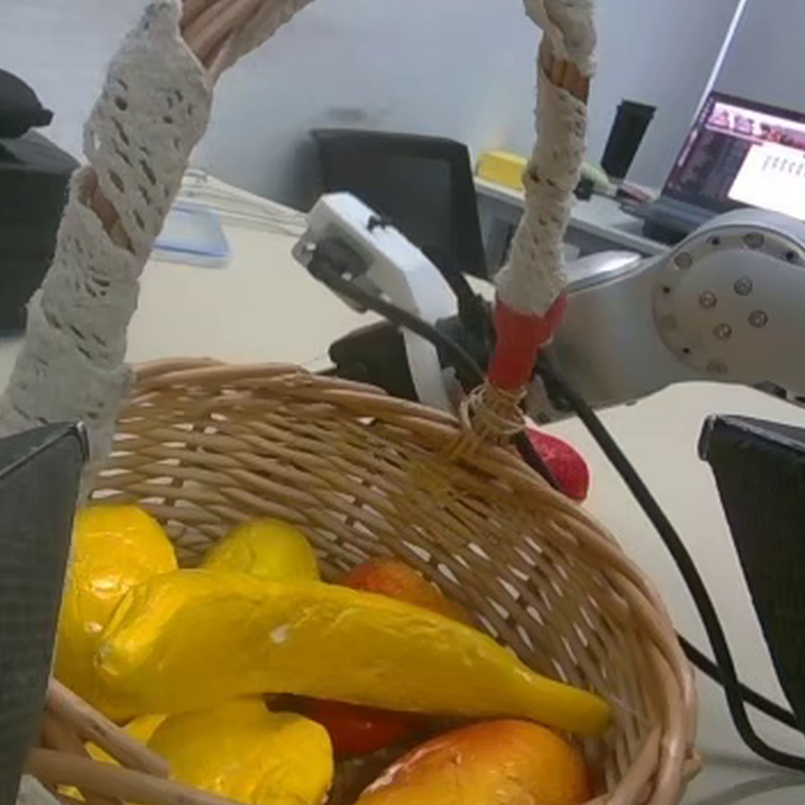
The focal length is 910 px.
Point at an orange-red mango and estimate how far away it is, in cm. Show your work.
Position in the image: (466, 774)
Opposite edges: (372, 779), (588, 779)
Apparent size = 588 - 372 = 216 px
Physical size ≈ 5.3 cm
Depth = focal length · physical size / apparent size = 910 · 5.3 / 216 = 22.3 cm
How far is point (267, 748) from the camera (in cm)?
21.4
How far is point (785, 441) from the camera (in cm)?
8.8
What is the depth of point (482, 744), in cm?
22.4
